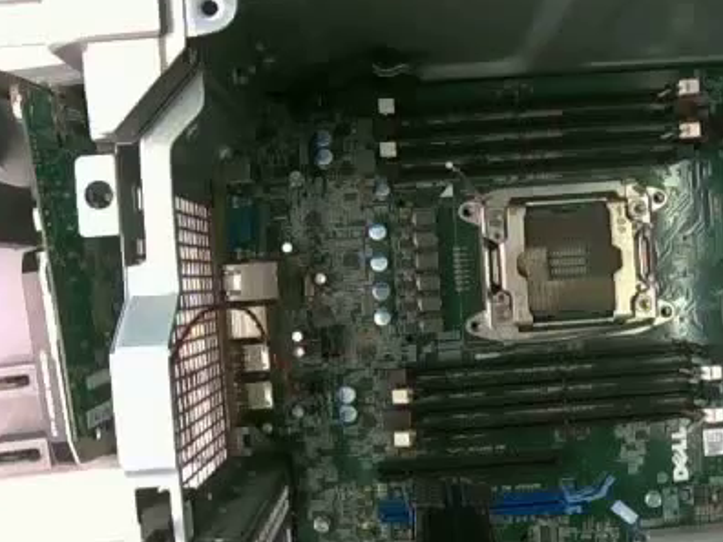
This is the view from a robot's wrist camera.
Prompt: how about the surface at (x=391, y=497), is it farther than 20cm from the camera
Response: Yes

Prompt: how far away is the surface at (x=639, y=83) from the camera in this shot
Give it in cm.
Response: 34.2cm

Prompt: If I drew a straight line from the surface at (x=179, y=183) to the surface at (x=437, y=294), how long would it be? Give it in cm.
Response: 15.3cm

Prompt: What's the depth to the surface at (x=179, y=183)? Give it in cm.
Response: 23.3cm

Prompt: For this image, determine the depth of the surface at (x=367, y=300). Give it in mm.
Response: 353mm

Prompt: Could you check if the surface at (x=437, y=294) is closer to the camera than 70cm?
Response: Yes

